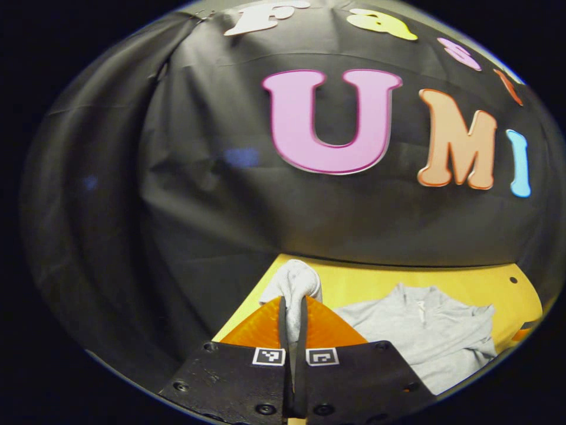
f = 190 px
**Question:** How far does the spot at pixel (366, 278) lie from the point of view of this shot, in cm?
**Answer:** Roughly 48.6 centimeters.

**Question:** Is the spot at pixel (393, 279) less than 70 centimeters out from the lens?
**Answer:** yep

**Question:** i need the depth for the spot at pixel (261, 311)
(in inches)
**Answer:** Close to 4.1 inches.

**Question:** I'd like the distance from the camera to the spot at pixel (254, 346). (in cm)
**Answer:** Looks like 6.7 centimeters.

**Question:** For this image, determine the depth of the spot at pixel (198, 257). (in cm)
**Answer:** About 59.5 centimeters from the camera.

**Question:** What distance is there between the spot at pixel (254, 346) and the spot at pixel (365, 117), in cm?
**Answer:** I'd say 48.4 centimeters.

